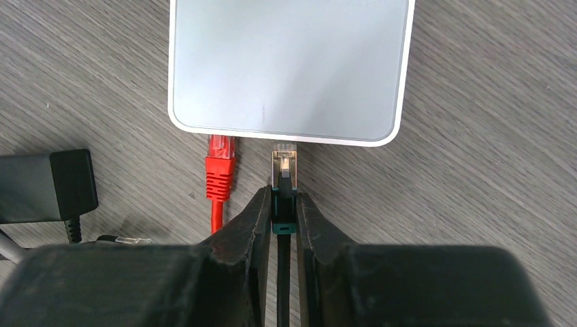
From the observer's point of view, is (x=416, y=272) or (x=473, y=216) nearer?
(x=416, y=272)

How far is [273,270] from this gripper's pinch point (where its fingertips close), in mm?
45

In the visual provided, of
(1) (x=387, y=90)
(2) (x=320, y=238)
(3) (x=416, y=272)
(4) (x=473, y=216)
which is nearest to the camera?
(3) (x=416, y=272)

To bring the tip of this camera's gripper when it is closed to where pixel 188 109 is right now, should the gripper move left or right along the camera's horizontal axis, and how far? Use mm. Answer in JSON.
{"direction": "left", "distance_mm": 43}

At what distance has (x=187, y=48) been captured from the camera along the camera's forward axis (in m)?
0.129

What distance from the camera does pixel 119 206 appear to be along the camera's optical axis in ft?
0.548

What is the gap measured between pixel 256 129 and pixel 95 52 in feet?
0.338

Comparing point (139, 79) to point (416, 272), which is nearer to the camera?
point (416, 272)

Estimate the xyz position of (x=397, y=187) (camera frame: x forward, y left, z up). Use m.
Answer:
(0.152, -0.055, -0.012)

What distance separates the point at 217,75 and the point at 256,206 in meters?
0.060

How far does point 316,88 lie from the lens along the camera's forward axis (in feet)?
0.421

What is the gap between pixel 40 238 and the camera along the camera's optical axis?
174 mm

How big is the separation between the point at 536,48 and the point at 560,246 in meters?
0.099

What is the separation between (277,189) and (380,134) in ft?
0.172

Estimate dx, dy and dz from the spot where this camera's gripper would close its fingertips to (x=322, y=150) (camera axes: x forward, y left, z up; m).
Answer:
(0.003, -0.020, 0.024)

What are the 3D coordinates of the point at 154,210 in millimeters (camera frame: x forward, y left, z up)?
(166, 77, -26)

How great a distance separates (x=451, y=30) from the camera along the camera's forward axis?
139 mm

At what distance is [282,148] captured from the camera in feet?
0.442

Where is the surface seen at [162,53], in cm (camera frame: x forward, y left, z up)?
(15.3, 6.7, 5.8)

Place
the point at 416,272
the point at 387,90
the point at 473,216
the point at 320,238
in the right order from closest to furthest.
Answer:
the point at 416,272, the point at 320,238, the point at 387,90, the point at 473,216

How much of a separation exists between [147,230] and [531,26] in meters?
0.222

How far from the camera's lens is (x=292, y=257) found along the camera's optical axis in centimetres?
15.7

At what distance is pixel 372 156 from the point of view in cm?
15.1

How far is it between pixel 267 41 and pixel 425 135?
0.292ft

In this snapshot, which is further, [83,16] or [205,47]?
[83,16]

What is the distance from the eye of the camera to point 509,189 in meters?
0.147

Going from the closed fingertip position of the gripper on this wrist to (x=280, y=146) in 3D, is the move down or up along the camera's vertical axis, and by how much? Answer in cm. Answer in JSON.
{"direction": "up", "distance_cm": 2.5}
